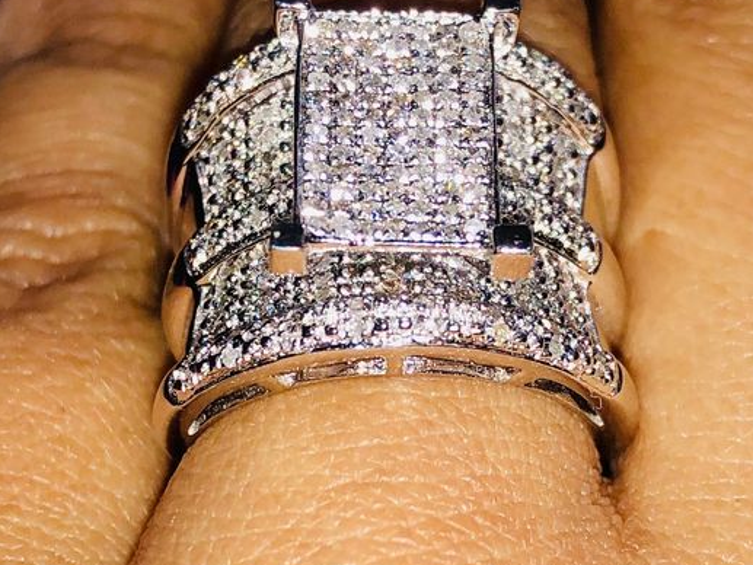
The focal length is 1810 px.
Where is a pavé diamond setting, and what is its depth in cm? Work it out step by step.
Pixel: (391, 214)
Edge pixels: (176, 210), (587, 219)
Span in the image = √((587 - 176)² + (219 - 210)²) = 411 px
True span ≈ 2.1 cm
Depth = focal length · true span / span in the image = 1810 · 2.1 / 411 = 9.2 cm
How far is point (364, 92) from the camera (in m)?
0.094
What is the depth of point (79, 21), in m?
0.121
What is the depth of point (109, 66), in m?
0.117
